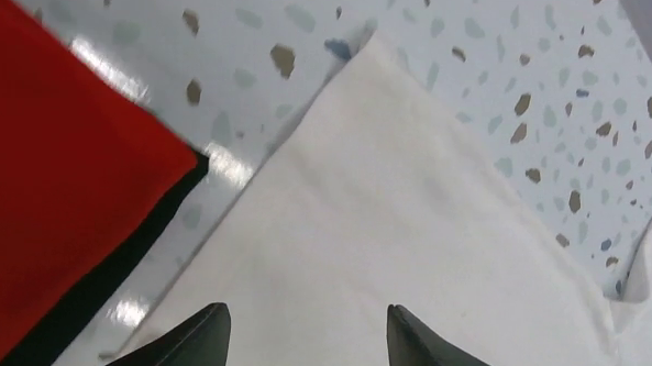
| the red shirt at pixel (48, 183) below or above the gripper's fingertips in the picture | above |
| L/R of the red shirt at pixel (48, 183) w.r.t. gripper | left |
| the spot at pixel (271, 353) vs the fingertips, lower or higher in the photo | lower |
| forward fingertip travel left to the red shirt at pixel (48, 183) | 3 centimeters |
